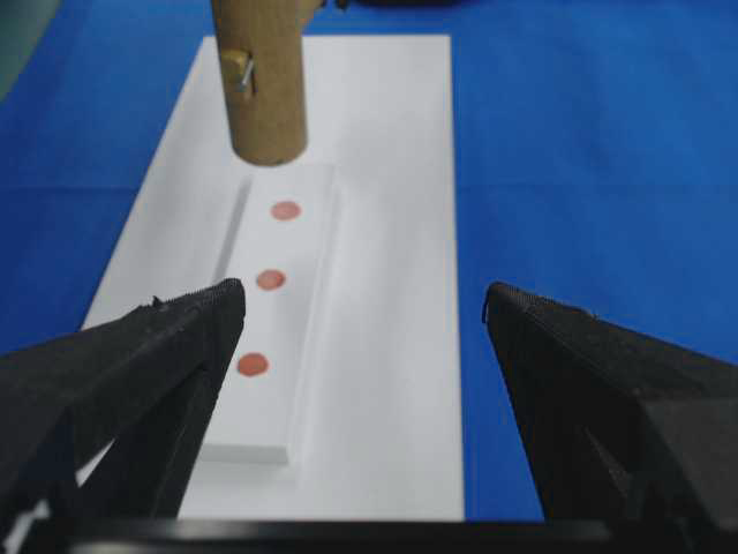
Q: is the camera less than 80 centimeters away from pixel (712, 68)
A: yes
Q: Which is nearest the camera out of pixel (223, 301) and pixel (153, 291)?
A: pixel (223, 301)
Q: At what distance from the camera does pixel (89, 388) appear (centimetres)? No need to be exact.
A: approx. 10 centimeters
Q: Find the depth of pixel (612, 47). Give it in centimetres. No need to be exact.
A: approx. 63 centimeters
